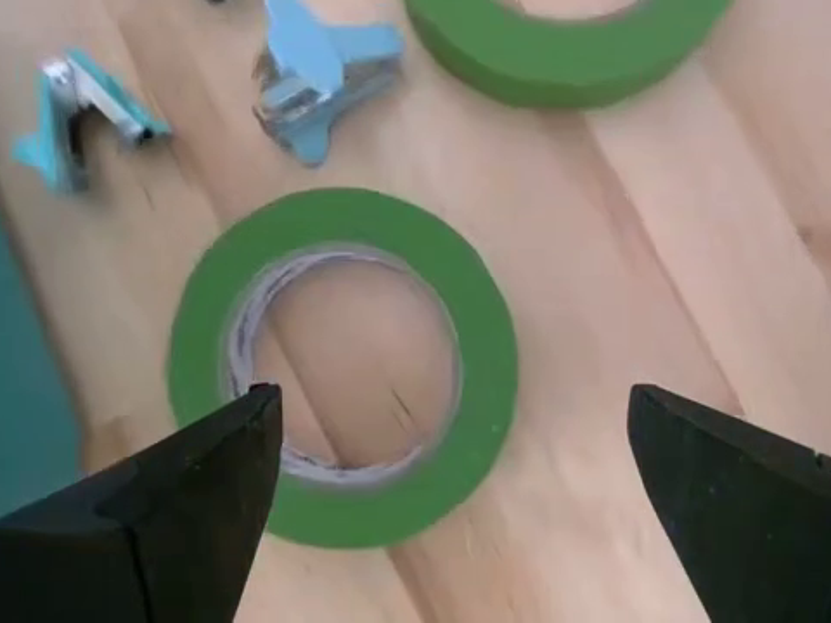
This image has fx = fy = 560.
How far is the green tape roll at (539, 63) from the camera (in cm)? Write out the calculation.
Real span ~ 8.5 cm
Edge pixels: (431, 53), (689, 53)
Apparent span = 689 - 431 = 258 px
Distance from the camera = focal length * real span / apparent span = 560 * 8.5 / 258 = 18.4 cm
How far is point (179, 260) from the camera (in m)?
0.21
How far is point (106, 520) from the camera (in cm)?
5.9
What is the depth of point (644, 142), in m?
0.20
